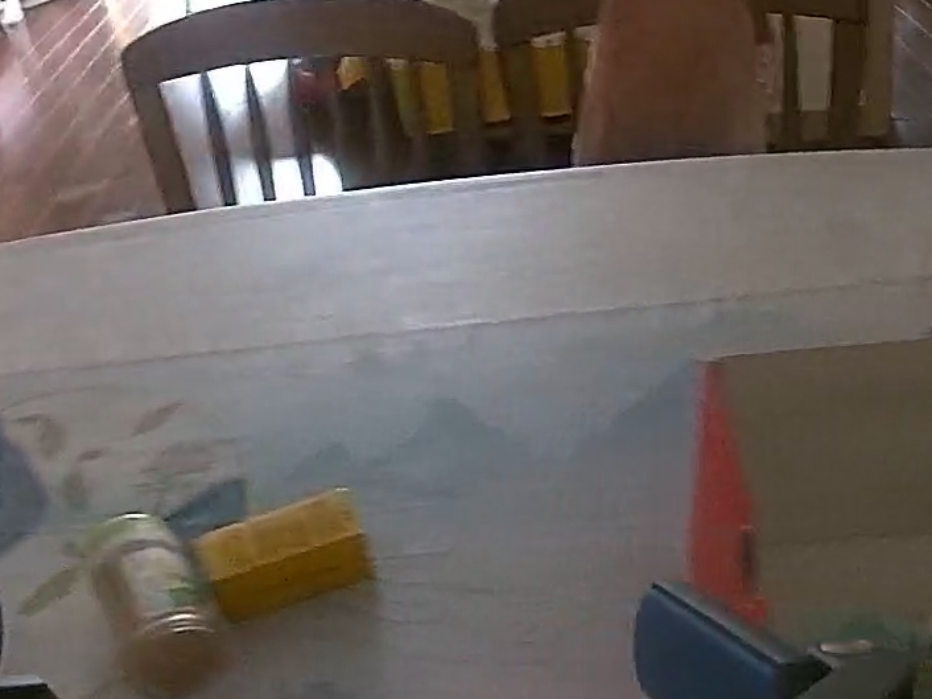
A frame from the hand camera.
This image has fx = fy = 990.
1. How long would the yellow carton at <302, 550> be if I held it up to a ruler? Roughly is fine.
About 7 cm
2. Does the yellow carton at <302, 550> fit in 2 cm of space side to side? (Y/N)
N
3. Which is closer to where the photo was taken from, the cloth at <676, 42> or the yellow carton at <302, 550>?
The yellow carton
